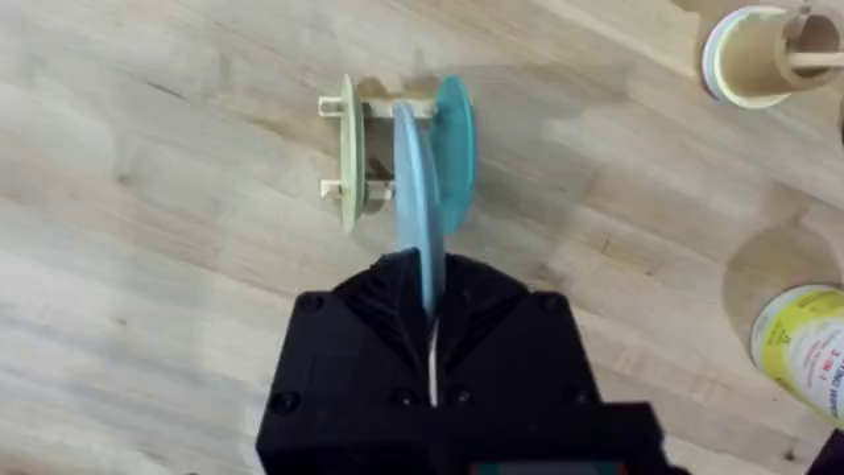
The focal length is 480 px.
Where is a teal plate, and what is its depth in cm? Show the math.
Location: (456, 139)
Endpoints: (446, 77), (460, 224)
Size in the image = √((460 − 446)² + (224 − 77)²) = 148 px
Physical size ≈ 10.7 cm
Distance from the camera = focal length × physical size / size in the image = 480 × 10.7 / 148 = 34.7 cm
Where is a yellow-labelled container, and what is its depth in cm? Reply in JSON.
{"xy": [805, 350], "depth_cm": 41.6}
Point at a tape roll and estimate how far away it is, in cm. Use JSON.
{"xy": [752, 53], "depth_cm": 36.7}
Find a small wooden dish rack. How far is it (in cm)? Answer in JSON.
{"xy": [376, 102], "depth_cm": 39.4}
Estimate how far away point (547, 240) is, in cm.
44.5
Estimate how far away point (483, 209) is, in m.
0.434
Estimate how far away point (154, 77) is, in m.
0.391
